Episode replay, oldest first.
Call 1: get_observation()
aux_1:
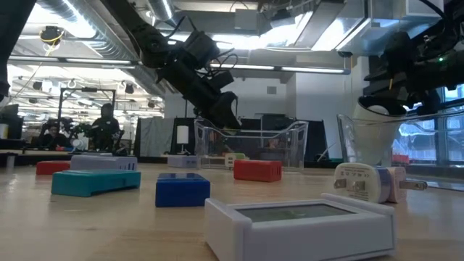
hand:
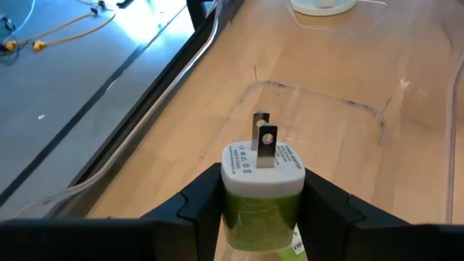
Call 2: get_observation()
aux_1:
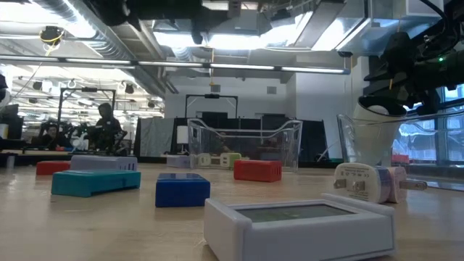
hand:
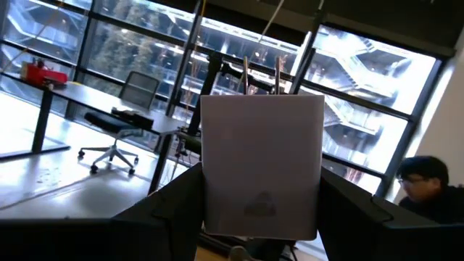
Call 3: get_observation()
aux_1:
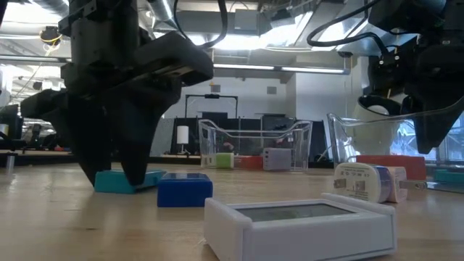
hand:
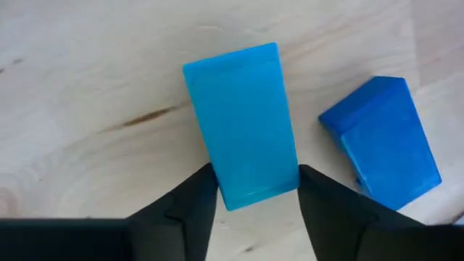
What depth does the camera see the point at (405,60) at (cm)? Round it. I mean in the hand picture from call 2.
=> The depth of the point at (405,60) is 285 cm.
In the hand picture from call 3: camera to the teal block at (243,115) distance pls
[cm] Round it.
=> The depth of the teal block at (243,115) is 9 cm.
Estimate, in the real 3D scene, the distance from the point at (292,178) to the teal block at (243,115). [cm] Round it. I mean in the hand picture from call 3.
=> Measured in 3D, the distance from the point at (292,178) to the teal block at (243,115) is 3 cm.
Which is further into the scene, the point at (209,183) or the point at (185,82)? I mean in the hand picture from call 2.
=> Of the point at (209,183) and the point at (185,82), the one farther from the camera is the point at (185,82).
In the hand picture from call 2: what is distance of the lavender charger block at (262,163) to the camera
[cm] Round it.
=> The lavender charger block at (262,163) has a depth from the camera of 9 cm.
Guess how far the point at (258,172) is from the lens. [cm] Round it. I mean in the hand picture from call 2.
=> Relative to the camera, the point at (258,172) sits at a depth of 9 cm.
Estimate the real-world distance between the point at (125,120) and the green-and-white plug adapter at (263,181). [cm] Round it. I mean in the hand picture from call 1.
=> Measured point to point, the point at (125,120) and the green-and-white plug adapter at (263,181) are 21 cm apart.
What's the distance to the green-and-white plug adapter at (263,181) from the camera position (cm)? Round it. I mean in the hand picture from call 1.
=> The green-and-white plug adapter at (263,181) appears at a camera distance of 8 cm.
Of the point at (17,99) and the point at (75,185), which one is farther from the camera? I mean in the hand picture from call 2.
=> When the point at (75,185) and the point at (17,99) are compared by camera distance, the farther is the point at (17,99).
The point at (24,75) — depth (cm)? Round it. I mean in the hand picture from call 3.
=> In camera coordinates, the point at (24,75) has a depth of 8 cm.
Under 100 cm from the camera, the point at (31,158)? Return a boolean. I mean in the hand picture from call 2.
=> false
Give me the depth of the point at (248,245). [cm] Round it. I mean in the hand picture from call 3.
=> The z-distance from the camera to the point at (248,245) is 12 cm.
